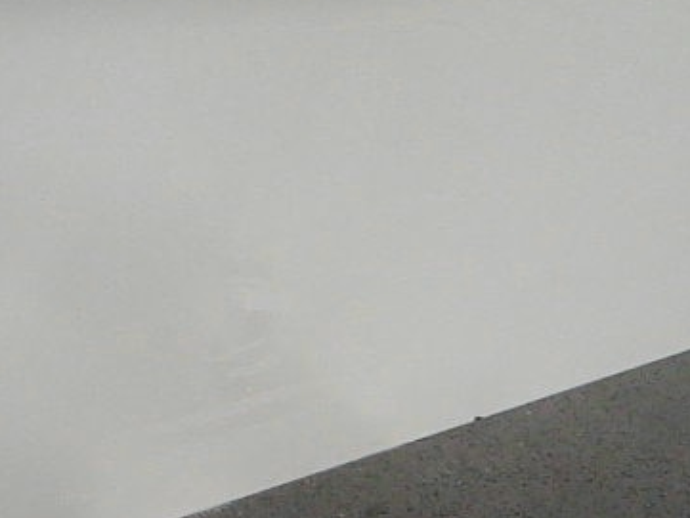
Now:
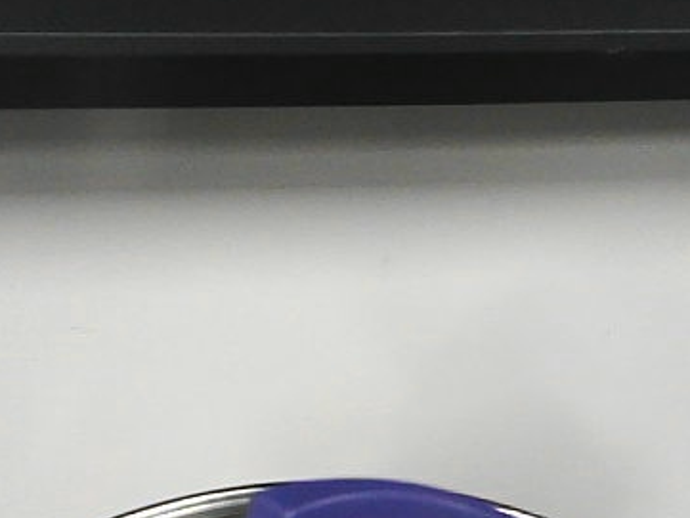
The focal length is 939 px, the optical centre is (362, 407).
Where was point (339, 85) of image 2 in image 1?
out of view
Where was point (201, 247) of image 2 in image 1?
out of view
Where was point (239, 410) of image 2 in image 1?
out of view
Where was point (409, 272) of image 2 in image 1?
out of view
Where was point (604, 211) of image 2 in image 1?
out of view
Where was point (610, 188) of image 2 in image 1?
out of view
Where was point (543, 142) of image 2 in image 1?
out of view
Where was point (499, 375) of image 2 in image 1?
out of view
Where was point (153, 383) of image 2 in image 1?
out of view
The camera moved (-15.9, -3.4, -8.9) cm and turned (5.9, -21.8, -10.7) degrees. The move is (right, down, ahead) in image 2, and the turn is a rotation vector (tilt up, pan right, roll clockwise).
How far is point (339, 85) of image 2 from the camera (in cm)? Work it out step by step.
In image 1: out of view, so can't triangulate
Estimated depth ≈ 30.2 cm
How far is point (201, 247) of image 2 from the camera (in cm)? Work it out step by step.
In image 1: out of view, so can't triangulate
Estimated depth ≈ 38.7 cm
